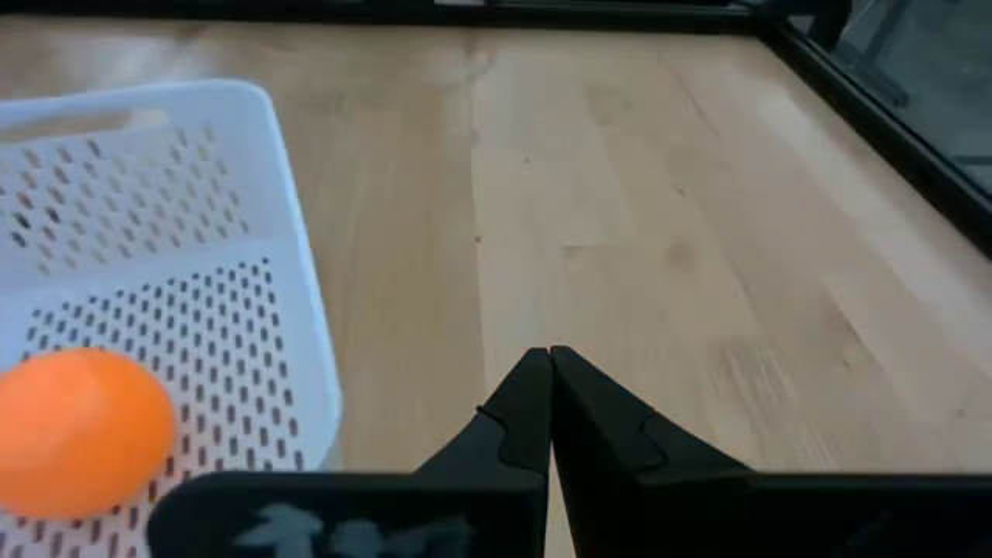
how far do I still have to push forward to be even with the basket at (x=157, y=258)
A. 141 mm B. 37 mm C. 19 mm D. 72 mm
A.
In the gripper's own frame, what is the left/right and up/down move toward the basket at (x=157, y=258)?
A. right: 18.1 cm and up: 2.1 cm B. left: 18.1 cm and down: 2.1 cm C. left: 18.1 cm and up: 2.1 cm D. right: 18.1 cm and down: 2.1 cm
B.
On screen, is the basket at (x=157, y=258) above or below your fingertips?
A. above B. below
A.
